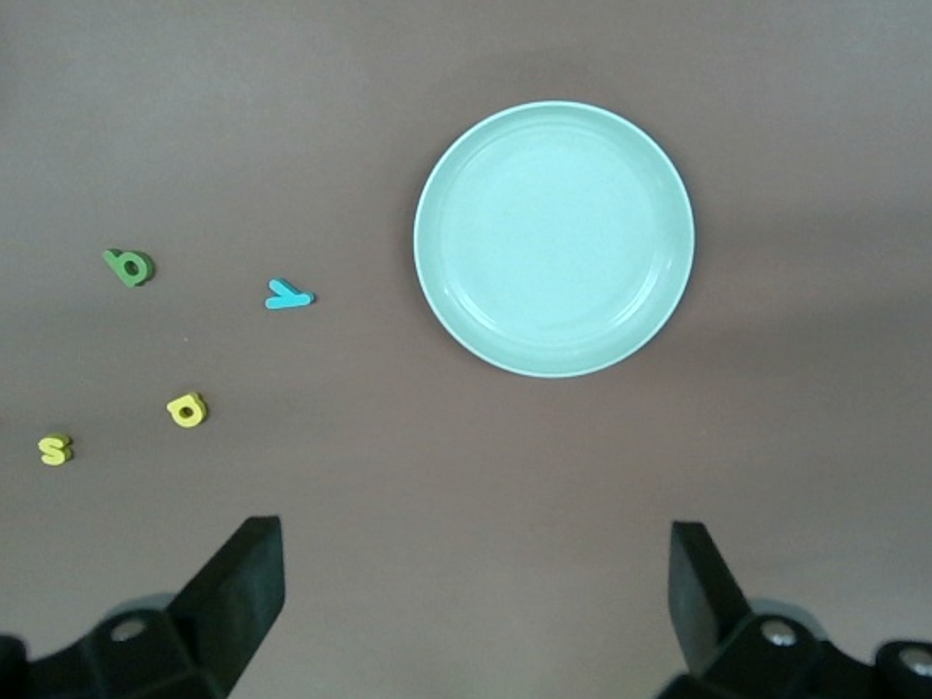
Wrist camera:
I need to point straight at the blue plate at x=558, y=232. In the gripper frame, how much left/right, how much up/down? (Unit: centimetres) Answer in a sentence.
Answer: The gripper should go 3.8 centimeters to the right and 6.8 centimeters up.
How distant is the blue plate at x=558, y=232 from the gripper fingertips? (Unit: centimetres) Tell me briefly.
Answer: Something like 34.1 centimeters.
